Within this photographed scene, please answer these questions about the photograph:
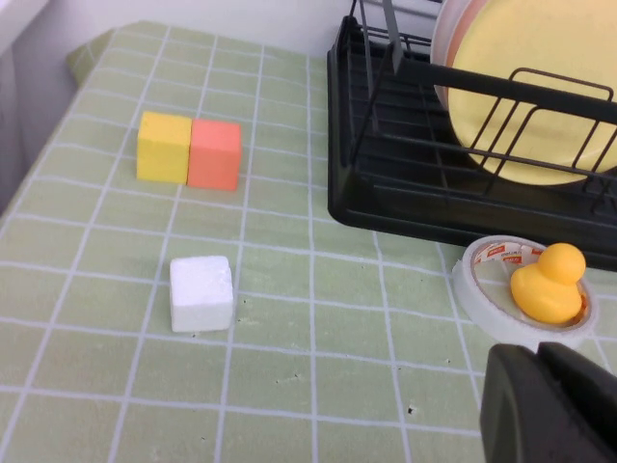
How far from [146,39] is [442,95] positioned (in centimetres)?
31.3

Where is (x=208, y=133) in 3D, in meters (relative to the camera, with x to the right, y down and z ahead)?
(-0.070, -0.077, 0.425)

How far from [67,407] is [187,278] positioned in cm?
8.9

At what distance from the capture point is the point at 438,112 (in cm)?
55.4

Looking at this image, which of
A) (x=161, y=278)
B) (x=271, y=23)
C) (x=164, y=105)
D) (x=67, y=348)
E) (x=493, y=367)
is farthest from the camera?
(x=271, y=23)

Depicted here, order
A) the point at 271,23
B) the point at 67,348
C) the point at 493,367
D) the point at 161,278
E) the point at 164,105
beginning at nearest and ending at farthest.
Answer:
1. the point at 493,367
2. the point at 67,348
3. the point at 161,278
4. the point at 164,105
5. the point at 271,23

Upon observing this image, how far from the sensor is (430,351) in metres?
0.362

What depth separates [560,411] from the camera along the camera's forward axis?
0.281 feet

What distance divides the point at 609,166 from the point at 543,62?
0.112m

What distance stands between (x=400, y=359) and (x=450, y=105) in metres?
0.221

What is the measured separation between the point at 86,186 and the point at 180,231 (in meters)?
0.077

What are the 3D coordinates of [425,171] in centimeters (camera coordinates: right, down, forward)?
(9.5, -5.4, 46.1)

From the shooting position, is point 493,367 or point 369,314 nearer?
point 493,367

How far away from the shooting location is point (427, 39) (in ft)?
2.180

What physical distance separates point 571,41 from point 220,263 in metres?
0.322

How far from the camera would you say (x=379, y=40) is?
25.28 inches

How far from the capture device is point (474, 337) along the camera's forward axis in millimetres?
378

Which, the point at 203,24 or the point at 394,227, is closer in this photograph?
the point at 394,227

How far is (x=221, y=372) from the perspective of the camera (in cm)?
32.1

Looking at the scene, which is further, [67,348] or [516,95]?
[516,95]

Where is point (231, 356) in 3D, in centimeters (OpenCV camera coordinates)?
(-4.2, 6.6, 33.0)

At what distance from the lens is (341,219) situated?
0.437 metres

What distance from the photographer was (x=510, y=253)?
43.9 cm
